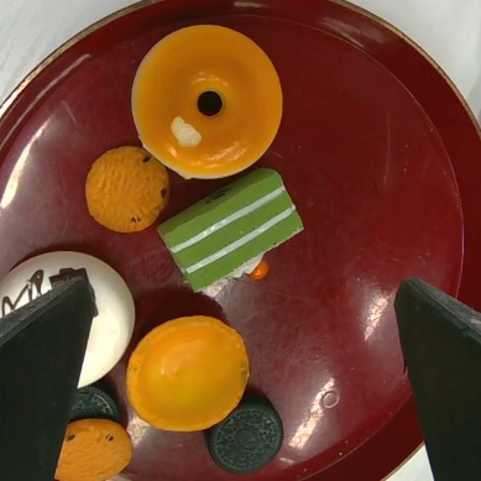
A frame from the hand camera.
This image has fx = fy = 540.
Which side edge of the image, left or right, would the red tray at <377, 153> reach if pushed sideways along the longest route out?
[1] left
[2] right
1
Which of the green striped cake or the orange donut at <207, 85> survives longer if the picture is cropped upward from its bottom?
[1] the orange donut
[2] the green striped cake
1
